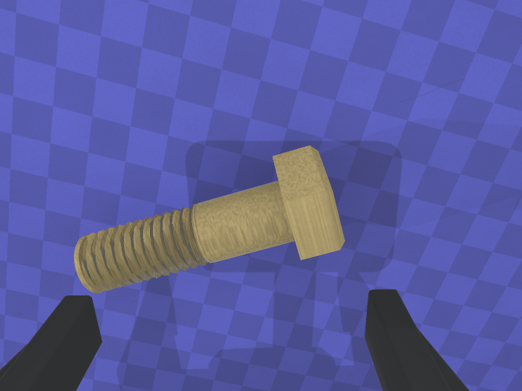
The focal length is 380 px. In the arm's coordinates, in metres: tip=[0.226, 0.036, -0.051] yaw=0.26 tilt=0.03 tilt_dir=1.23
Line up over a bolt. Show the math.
Bolt: at (219, 228)
Where the gripper would land: (237, 253)
Gap right in the image: about -0.005 m
Gap up in the image: about 0.010 m
Image right, in the arm's axes = (cos(yaw), sin(yaw)) = (cos(0.26), sin(0.26)) = (0.966, 0.257)
Image up, in the arm's axes = (-sin(yaw), cos(yaw)) = (-0.257, 0.966)
Move = gap right * image right + gap up * image up = -0.005 * (0.966, 0.257) + 0.010 * (-0.257, 0.966) = (-0.007, 0.008) m
Target = tip + move = (0.226, 0.036) + (-0.007, 0.008) = (0.219, 0.044) m
Length of the move = sqrt((-0.007)^2 + 0.008^2) = 0.011 m
Lined up before the move (within 0.02 m)? 0.011 < 0.02, so yes
